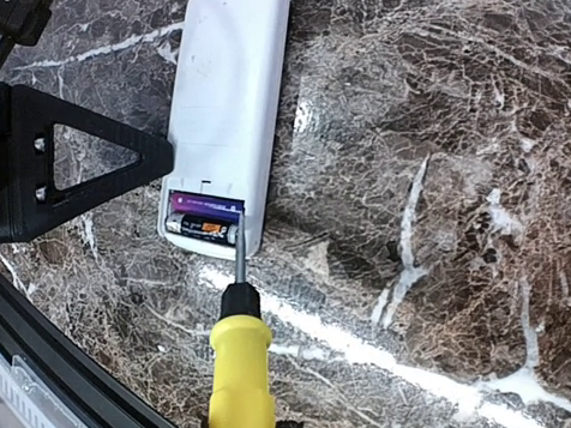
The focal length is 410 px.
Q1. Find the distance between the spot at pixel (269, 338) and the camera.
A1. 11.8 centimeters

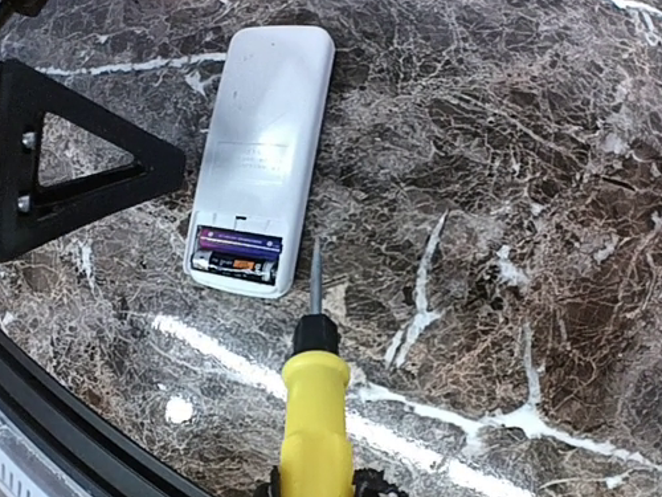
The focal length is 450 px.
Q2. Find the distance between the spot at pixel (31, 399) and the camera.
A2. 25.1 centimeters

